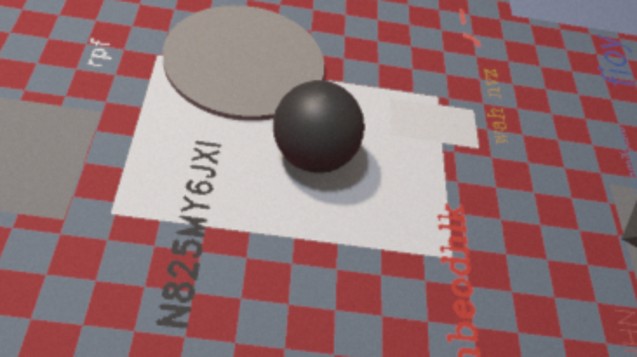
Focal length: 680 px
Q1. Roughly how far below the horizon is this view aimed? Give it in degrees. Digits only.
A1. 50

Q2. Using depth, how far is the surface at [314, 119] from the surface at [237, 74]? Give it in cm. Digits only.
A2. 8

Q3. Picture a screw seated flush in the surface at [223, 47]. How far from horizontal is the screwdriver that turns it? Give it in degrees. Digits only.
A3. 90

